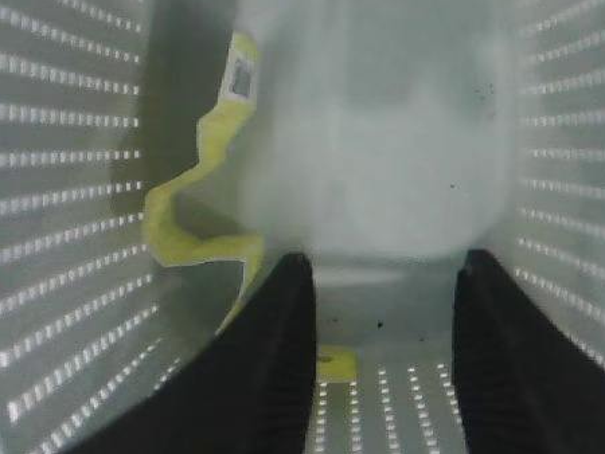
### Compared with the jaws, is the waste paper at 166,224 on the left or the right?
Left, that's it.

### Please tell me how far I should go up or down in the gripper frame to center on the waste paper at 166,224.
Go 4.3 cm down.

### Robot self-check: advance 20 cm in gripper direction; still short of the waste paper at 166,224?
no

